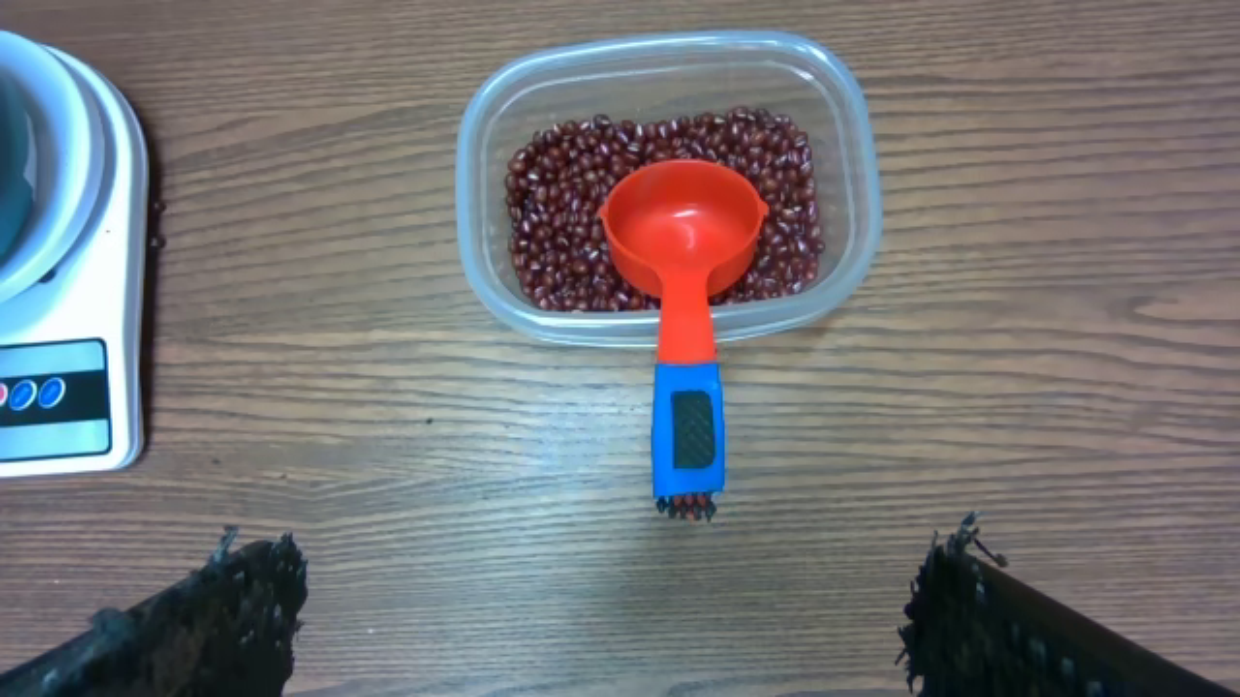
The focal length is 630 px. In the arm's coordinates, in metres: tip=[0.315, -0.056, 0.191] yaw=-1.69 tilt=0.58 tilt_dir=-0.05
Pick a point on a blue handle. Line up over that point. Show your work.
Blue handle: pixel (686, 434)
Spot straight below the gripper: (634, 484)
Offset right in the picture ~ 0.017 m
Offset up in the picture ~ 0.022 m
Picture right, in the arm's axes = (cos(yaw), sin(yaw)) = (cos(-1.69), sin(-1.69)) = (-0.119, -0.993)
Picture up, in the arm's axes = (-sin(yaw), cos(yaw)) = (0.993, -0.119)
Move = offset right * picture right + offset up * picture up = 0.017 * (-0.119, -0.993) + 0.022 * (0.993, -0.119) = (0.020, -0.019) m
Goal = tip + move = (0.315, -0.056) + (0.020, -0.019) = (0.335, -0.075) m
Distance to move = sqrt(0.020**2 + (-0.019)**2) = 0.028 m
Already lined up (within 0.02 m)? 0.028 >= 0.02, so no
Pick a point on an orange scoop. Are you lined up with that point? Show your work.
Orange scoop: pixel (682, 213)
Spot straight below the gripper: (634, 484)
Offset right in the picture ~ 0.022 m
Offset up in the picture ~ 0.121 m
Picture right, in the arm's axes = (cos(yaw), sin(yaw)) = (cos(-1.69), sin(-1.69)) = (-0.119, -0.993)
Picture up, in the arm's axes = (-sin(yaw), cos(yaw)) = (0.993, -0.119)
Move = offset right * picture right + offset up * picture up = 0.022 * (-0.119, -0.993) + 0.121 * (0.993, -0.119) = (0.118, -0.036) m
Goal = tip + move = (0.315, -0.056) + (0.118, -0.036) = (0.433, -0.092) m
Distance to move = sqrt(0.118**2 + (-0.036)**2) = 0.123 m
Lined up (within 0.02 m)? 0.123 >= 0.02, so no
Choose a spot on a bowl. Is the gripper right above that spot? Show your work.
Bowl: pixel (665, 76)
Spot straight below the gripper: (634, 484)
Offset right in the picture ~ 0.012 m
Offset up in the picture ~ 0.167 m
Picture right, in the arm's axes = (cos(yaw), sin(yaw)) = (cos(-1.69), sin(-1.69)) = (-0.119, -0.993)
Picture up, in the arm's axes = (-sin(yaw), cos(yaw)) = (0.993, -0.119)
Move = offset right * picture right + offset up * picture up = 0.012 * (-0.119, -0.993) + 0.167 * (0.993, -0.119) = (0.164, -0.032) m
Goal = tip + move = (0.315, -0.056) + (0.164, -0.032) = (0.479, -0.088) m
Distance to move = sqrt(0.164**2 + (-0.032)**2) = 0.167 m
Lined up (within 0.02 m)? 0.167 >= 0.02, so no
